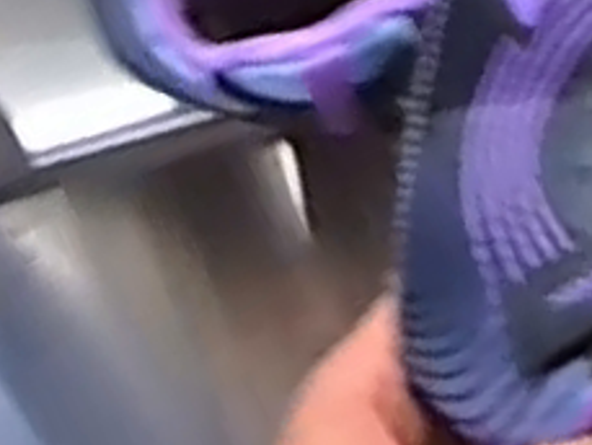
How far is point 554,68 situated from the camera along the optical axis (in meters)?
0.40

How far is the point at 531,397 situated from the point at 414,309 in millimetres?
41

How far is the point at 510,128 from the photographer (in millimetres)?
403

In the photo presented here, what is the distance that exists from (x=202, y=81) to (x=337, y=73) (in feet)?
0.13

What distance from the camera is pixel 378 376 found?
41.6cm

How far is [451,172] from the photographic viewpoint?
40.8 cm

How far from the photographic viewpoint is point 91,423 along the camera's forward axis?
97.8 cm

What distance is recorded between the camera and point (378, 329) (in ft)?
1.38

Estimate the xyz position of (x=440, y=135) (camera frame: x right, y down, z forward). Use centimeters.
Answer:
(3.7, -2.2, 41.2)

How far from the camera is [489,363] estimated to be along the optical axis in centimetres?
39.7

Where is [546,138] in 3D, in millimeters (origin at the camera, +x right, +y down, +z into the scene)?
(62, -21, 401)

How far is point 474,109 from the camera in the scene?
0.41 meters

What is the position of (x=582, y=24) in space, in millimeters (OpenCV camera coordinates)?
(72, -50, 402)

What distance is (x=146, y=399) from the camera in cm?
99.0

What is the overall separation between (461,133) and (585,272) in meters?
0.05
